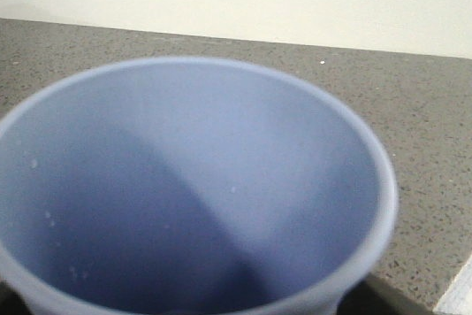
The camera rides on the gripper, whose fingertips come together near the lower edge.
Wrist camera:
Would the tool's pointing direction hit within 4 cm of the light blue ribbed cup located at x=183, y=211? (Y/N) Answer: Y.
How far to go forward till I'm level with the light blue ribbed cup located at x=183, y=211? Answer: About 0.022 m.
